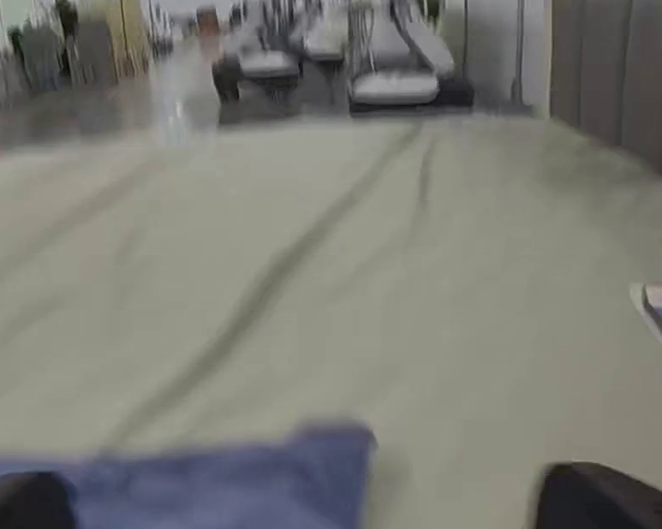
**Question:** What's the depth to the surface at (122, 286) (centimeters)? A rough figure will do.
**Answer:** About 47 cm.

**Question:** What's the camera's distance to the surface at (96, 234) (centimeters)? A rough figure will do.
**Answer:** Approximately 59 cm.

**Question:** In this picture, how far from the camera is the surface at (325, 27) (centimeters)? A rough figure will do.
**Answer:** Roughly 515 cm from the viewpoint.

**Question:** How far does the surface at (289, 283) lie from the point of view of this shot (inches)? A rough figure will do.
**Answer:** Maybe 19 in.

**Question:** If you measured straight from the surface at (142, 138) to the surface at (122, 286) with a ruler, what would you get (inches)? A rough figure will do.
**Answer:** My estimate is 28 in.

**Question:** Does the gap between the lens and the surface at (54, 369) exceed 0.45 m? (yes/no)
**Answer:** no

